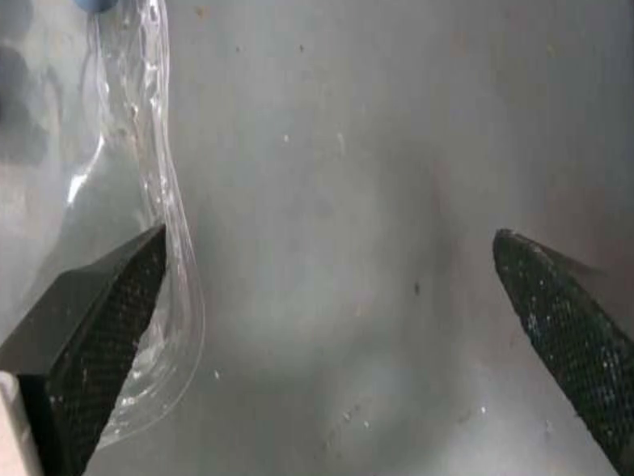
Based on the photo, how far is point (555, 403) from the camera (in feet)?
0.458

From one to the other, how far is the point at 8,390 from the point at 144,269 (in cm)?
4.2

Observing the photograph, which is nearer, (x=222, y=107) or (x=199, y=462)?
(x=199, y=462)

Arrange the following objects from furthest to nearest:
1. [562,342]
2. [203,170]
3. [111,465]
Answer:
[203,170]
[111,465]
[562,342]

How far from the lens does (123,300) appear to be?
0.091 metres

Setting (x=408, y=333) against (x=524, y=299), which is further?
(x=408, y=333)

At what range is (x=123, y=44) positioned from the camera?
15.7cm

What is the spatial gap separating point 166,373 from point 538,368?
0.129m

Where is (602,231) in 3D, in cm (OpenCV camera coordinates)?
(11.0, -0.2, 15.6)

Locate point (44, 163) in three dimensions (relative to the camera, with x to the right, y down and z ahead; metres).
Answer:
(-0.104, -0.021, 0.143)

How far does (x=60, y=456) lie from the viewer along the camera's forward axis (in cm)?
6.9

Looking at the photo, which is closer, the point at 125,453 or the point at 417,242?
the point at 125,453

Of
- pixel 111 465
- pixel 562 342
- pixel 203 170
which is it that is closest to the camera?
pixel 562 342

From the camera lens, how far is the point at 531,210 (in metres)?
0.156

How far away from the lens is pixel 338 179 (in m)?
0.152

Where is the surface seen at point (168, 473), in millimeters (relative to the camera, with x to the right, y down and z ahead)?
(-47, 56, 124)

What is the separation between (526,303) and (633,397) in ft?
0.109

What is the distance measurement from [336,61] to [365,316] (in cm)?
8.1

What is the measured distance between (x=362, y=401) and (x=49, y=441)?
0.303 ft

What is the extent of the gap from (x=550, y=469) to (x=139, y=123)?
0.570 feet

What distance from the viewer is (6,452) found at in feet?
0.189

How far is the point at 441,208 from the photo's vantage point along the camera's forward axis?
0.153 m

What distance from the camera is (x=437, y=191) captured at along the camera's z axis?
6.08 inches
